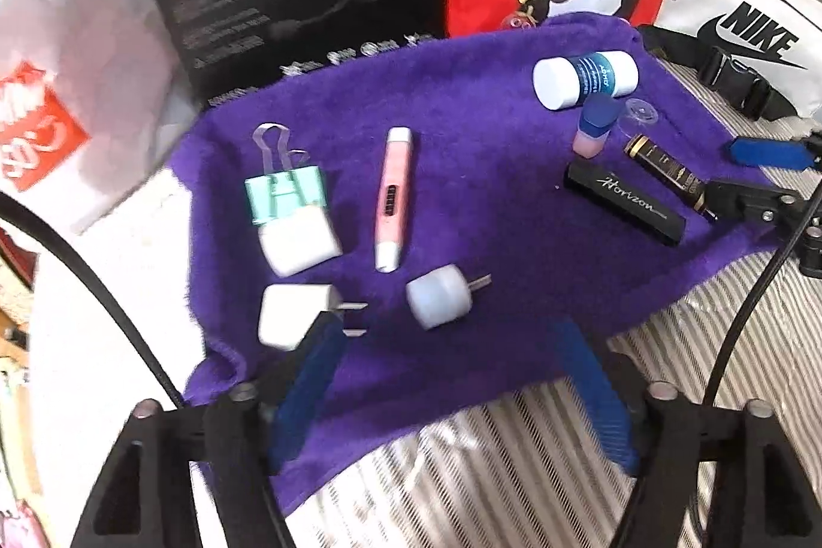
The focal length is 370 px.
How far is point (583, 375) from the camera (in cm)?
8.6
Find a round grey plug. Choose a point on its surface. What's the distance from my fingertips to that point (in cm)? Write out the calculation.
Where the fingertips would meet: at (451, 317), depth ≈ 13.1 cm
Round grey plug: at (440, 296), depth ≈ 14.7 cm
Forward = object depth − fingertip depth = 14.7 − 13.1 = 1.6 cm
Right of the fingertips ≈ -0.4 cm
Down from the fingertips ≈ -0.4 cm
Total distance = √(forward² + right² + down²) = √(1.6² + (-0.4)² + (-0.4)²) = 1.7 cm
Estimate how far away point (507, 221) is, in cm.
19.2
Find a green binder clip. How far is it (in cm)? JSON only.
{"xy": [284, 195], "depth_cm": 18.1}
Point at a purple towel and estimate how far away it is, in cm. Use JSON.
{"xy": [471, 164], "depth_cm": 21.2}
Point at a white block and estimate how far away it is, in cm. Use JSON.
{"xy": [299, 245], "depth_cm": 15.4}
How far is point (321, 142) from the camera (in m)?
0.22
